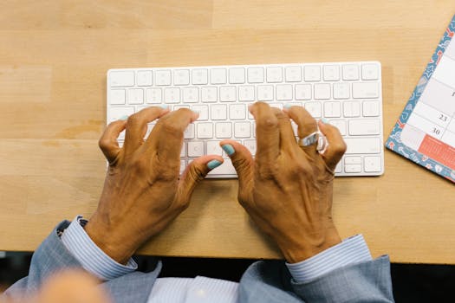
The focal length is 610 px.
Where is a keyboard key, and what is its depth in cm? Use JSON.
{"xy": [362, 145], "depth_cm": 60.3}
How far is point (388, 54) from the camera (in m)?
0.613
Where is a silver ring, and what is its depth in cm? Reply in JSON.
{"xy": [315, 139], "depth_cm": 58.3}
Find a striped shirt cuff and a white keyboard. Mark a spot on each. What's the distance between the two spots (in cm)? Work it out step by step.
Striped shirt cuff: pixel (331, 260), depth ≈ 58.3 cm
White keyboard: pixel (265, 85), depth ≈ 60.9 cm
Gap in the image plane ≈ 18.2 cm
Depth gap = 60.9 - 58.3 = 2.6 cm
Total distance = sqrt(gap in the image plane^2 + depth gap^2) = sqrt(18.2^2 + 2.6^2) = 18.4 cm
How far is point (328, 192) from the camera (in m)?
0.596
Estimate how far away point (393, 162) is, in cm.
60.6
